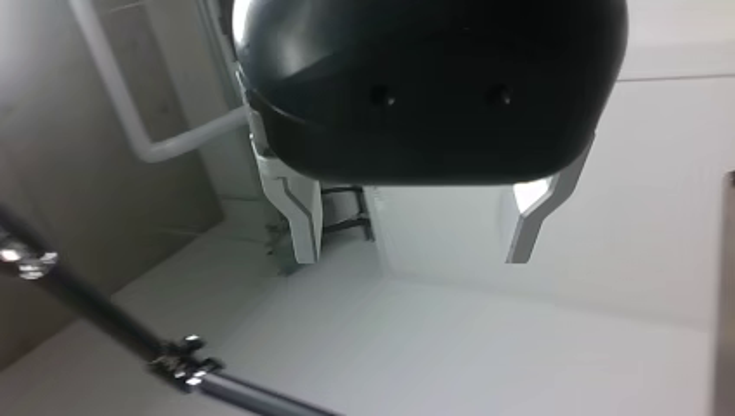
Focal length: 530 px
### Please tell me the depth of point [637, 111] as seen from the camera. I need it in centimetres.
Looks like 123.3 cm.

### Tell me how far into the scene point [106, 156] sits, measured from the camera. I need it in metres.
Looks like 2.287 m.

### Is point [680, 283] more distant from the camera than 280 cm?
no

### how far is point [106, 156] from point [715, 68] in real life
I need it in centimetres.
approx 221.2 cm

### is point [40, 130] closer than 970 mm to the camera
no

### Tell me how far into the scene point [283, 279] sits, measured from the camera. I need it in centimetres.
Approximately 208.7 cm.

